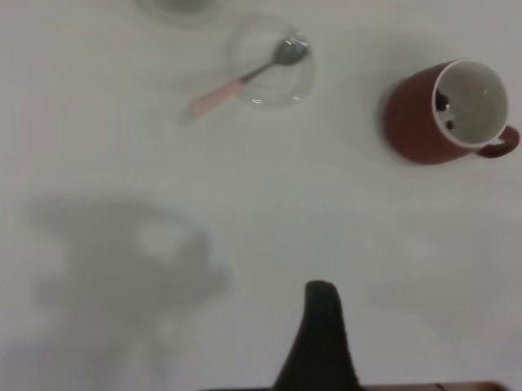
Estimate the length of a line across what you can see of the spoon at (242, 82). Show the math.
Actual size ≈ 13.8 cm
Edge pixels: (192, 116), (306, 40)
Apparent size = √((306 − 192)² + (116 − 40)²) = 137 px
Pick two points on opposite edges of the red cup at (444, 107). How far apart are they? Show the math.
Actual size ≈ 8.5 cm
Edge pixels: (432, 67), (460, 157)
Apparent size = √((460 − 432)² + (157 − 67)²) = 94 px
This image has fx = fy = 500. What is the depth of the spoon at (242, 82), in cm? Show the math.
Depth = focal length × actual size / apparent size = 500 × 13.8 / 137 = 50.4 cm
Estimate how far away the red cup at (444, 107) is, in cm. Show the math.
Depth = focal length × actual size / apparent size = 500 × 8.5 / 94 = 45.2 cm
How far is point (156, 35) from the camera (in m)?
0.465
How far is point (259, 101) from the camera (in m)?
0.483
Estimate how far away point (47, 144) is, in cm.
43.2
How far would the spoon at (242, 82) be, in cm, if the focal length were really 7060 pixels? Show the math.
Depth = focal length × actual size / apparent size = 7060 × 13.8 / 137 = 711.2 cm
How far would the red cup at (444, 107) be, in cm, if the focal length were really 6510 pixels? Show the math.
Depth = focal length × actual size / apparent size = 6510 × 8.5 / 94 = 588.7 cm
